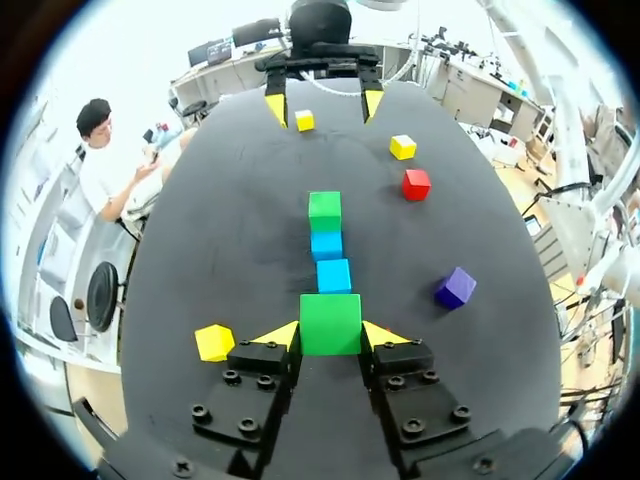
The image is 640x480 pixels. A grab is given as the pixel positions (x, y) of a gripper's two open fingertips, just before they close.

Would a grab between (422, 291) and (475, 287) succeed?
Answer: Yes

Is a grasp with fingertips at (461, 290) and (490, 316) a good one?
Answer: No

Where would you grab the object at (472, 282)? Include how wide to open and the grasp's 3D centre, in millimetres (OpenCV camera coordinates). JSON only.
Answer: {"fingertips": [[434, 276], [467, 305]], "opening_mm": 53, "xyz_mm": [135, 52, 203]}

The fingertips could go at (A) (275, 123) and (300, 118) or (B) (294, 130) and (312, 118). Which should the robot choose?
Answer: B

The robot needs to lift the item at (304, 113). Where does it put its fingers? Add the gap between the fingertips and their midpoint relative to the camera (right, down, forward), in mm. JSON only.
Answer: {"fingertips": [[291, 126], [318, 122]], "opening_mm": 53, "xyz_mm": [-49, -240, 369]}

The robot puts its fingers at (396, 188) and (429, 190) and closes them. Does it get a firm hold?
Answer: Yes

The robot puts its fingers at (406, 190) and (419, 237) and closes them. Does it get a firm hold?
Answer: No

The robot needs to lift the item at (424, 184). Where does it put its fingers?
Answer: [[389, 189], [435, 188]]

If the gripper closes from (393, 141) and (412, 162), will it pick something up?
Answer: Yes

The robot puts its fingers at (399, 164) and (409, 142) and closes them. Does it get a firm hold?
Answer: Yes

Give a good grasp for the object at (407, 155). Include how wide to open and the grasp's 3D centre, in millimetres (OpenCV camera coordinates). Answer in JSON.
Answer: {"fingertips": [[388, 158], [422, 153]], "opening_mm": 70, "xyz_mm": [127, -148, 311]}

